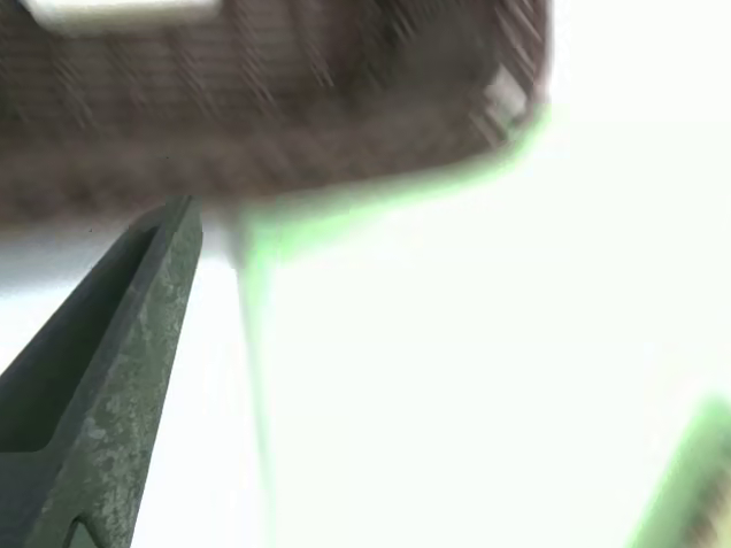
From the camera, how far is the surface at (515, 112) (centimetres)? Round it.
19

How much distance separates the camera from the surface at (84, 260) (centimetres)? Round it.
28

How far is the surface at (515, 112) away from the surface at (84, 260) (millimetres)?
172

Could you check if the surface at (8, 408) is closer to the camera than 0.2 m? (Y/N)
Y

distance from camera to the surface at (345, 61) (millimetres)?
277

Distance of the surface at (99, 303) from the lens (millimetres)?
99

